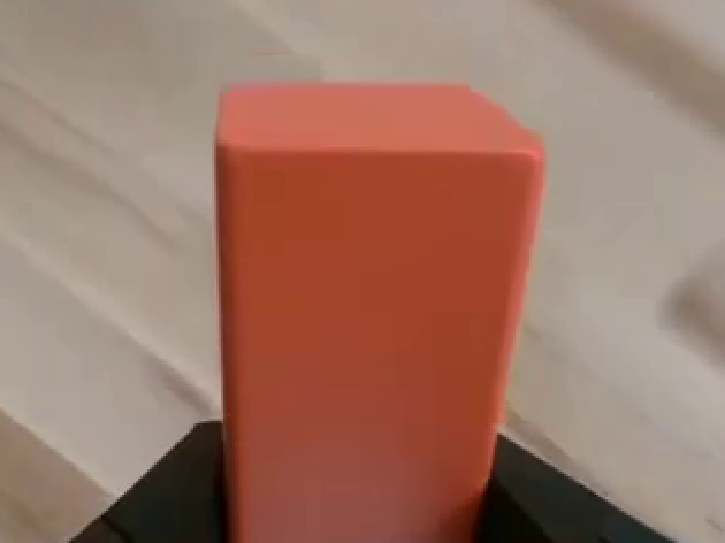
- What's the distance from my viewpoint to point [348, 468]?
- roughly 0.083 metres
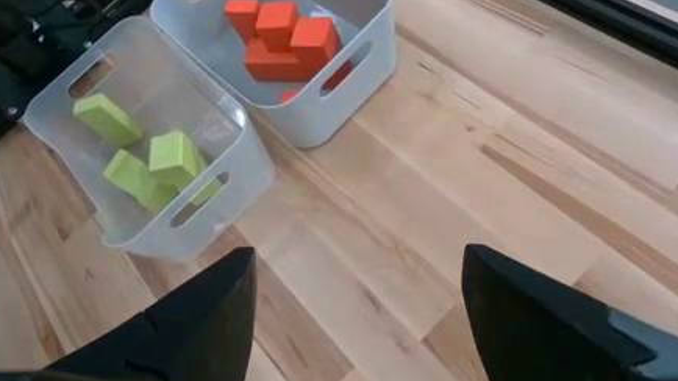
- What's the distance from my viewpoint to point [194, 13]?
- roughly 0.481 metres
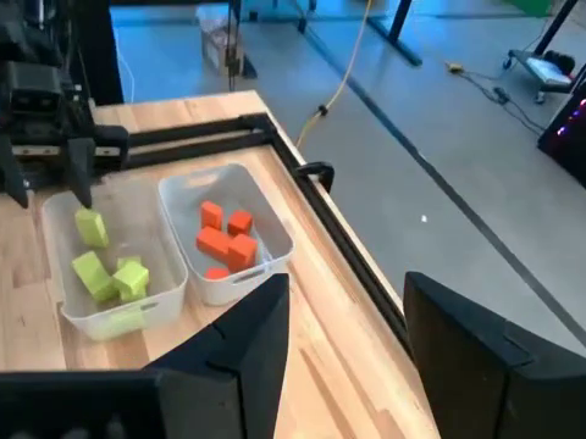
- What's the distance from my viewpoint to point [486, 384]?
- roughly 0.063 metres
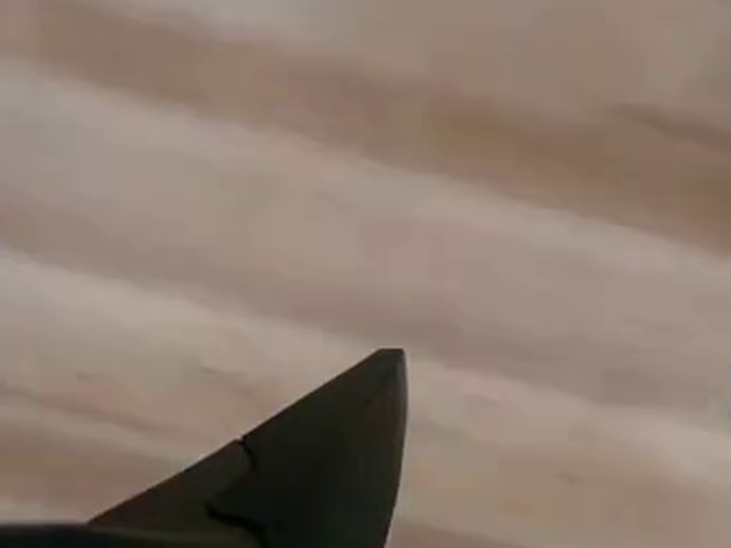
- What's the distance from my viewpoint to point [367, 253]?
- roughly 0.140 metres
